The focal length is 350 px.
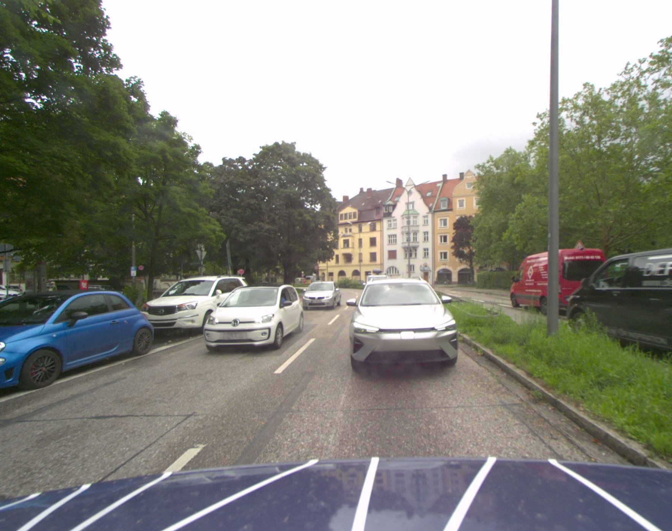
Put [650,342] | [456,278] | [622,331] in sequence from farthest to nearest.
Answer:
1. [456,278]
2. [622,331]
3. [650,342]

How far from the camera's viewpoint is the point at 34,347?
5.79 meters

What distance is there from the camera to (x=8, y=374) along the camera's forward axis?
5351 mm

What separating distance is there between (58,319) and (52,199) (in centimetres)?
548

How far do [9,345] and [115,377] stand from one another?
5.48 feet

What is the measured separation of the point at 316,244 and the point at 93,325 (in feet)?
112

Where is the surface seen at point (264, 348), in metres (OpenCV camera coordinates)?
(-1.46, 1.78, 7.47)

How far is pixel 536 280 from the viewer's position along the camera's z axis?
45.2 feet

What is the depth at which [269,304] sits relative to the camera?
31.0ft

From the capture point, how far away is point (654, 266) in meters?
5.30

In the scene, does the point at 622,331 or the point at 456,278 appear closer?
the point at 622,331

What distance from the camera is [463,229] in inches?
2358

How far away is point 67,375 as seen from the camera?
624 cm

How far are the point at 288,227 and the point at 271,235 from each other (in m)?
10.2

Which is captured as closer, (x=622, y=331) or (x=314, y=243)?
(x=622, y=331)

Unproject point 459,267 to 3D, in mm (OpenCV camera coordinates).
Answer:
(26193, 542, 69732)

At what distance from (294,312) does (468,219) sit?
195 feet

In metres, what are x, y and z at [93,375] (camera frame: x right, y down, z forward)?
(-4.53, 2.12, 7.07)

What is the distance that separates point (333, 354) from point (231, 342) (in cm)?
218

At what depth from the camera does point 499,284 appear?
34753 mm

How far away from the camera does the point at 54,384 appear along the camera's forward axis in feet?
19.9

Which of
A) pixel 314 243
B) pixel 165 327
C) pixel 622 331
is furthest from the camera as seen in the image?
pixel 314 243
